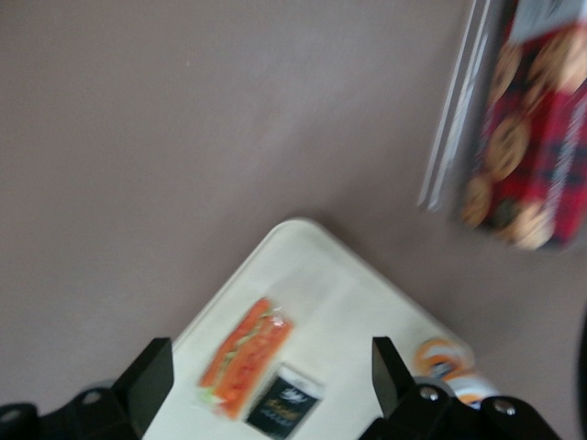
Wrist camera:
Need depth of the point at (490, 91) from the camera.
324mm
Can you tell if the point at (561, 103) is closer to the camera than the point at (391, 161)?
yes
Tell me how far into the scene the point at (518, 425) sits, measured from the camera.
84mm
Calculate the distance from the point at (377, 41) to the point at (561, 103).
165mm
How far from the point at (518, 425) is the point at (490, 91)?
319mm
What distance is there between the point at (451, 49) and the point at (85, 182)?
380mm
Could you estimate how far the point at (451, 49) is from the camera?
322mm
Distance of the point at (377, 41) from the lens?
323mm
